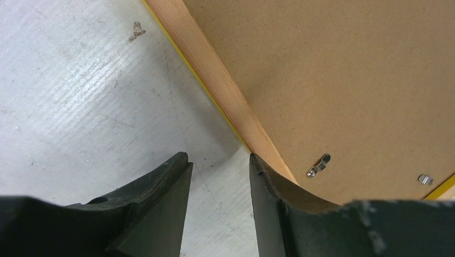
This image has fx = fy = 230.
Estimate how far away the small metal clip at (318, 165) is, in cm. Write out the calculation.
Physical size: about 2.4 cm
Opposite edges: (308, 177), (329, 155)
Size in pixels = sqrt((329 - 308)^2 + (177 - 155)^2) = 30 px
Distance = focal length * physical size / size in pixels = 230 * 2.4 / 30 = 18.4 cm
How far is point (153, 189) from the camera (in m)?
0.086
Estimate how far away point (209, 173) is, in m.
0.166
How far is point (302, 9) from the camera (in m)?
0.139
